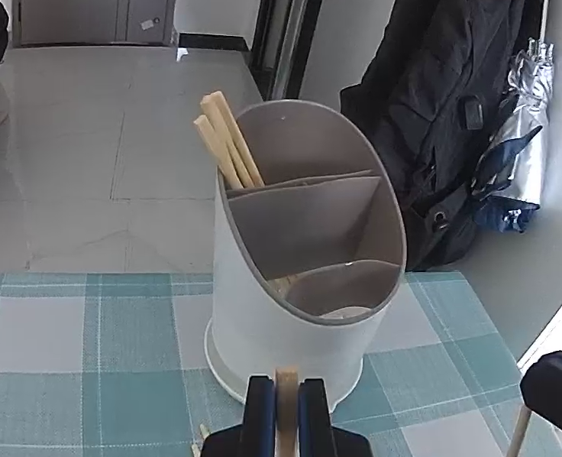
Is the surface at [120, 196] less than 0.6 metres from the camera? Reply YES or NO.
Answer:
NO
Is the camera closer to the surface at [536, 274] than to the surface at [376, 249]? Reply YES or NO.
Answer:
NO
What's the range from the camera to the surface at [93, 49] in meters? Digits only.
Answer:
2.16
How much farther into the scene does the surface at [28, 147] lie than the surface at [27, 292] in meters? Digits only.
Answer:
0.97
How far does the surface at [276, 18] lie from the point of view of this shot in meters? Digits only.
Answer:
2.02
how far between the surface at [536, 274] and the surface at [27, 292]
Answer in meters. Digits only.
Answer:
0.55
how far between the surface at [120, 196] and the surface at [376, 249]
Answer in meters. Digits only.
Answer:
1.02
